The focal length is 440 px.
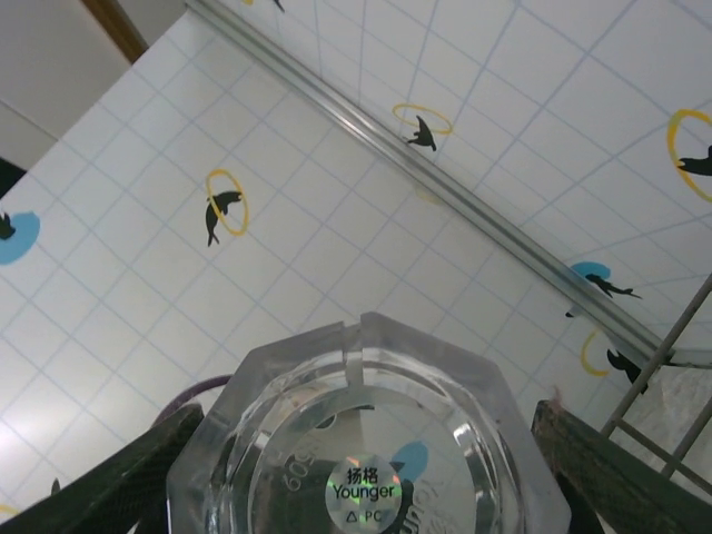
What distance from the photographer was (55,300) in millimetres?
660

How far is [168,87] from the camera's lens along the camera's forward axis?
0.716 metres

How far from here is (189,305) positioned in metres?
0.667

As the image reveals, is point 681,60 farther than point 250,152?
No

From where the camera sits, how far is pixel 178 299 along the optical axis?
668 millimetres

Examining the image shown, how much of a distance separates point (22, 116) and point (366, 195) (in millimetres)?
1837

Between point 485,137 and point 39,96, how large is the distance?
1.999 m

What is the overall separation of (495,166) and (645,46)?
0.855ft

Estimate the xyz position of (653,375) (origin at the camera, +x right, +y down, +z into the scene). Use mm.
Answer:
(430, 158, 632)

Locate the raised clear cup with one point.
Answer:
[362,434]

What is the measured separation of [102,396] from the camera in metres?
0.642

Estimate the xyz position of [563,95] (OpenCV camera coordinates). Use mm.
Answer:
(190, -161, 404)

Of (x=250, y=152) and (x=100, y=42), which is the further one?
(x=100, y=42)

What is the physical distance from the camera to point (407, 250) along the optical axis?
69.2 cm

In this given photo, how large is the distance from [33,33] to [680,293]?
216.8 cm

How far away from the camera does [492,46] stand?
41.2 cm

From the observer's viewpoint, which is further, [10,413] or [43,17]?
[43,17]

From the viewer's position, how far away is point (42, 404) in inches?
25.06
